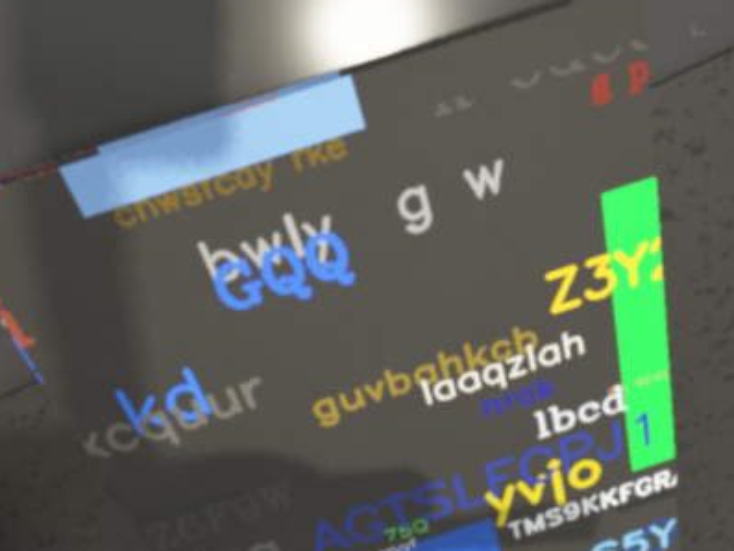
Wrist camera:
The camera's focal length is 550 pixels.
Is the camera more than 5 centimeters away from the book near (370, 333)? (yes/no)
Yes.
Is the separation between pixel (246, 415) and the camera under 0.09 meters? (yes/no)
No.
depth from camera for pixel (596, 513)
Along the camera's viewing axis, pixel (596, 513) is 0.151 meters out.
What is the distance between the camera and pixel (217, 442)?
Relative to the camera, pixel (217, 442) sits at a depth of 0.125 meters.
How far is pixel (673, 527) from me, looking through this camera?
Relative to the camera, pixel (673, 527) sits at a depth of 0.158 meters.
